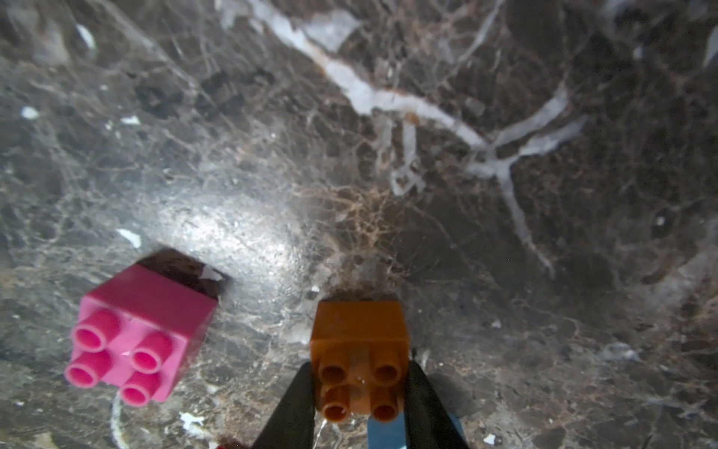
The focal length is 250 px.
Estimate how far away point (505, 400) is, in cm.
11.6
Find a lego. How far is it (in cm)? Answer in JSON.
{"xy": [143, 320], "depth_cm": 7.8}
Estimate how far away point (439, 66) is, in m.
0.070
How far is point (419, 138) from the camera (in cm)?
7.6
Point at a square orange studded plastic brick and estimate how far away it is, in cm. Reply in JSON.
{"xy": [360, 337], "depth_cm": 8.0}
